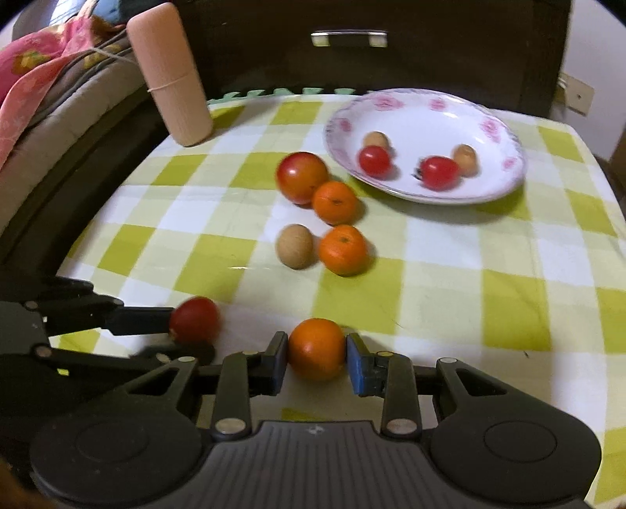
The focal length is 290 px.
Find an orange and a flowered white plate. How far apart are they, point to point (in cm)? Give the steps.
Orange: at (316, 347), depth ≈ 13.2 cm
Flowered white plate: at (422, 124), depth ≈ 26.6 cm
Gap across the image ≈ 22.1 cm
Depth gap = 26.6 - 13.2 = 13.4 cm
Distance = √(gap across the image² + depth gap²) = √(22.1² + 13.4²) = 25.8 cm
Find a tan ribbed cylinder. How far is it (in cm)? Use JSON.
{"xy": [179, 92], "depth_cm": 25.5}
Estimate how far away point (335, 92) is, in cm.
34.7
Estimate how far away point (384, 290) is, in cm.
19.0
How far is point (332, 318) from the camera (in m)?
0.185
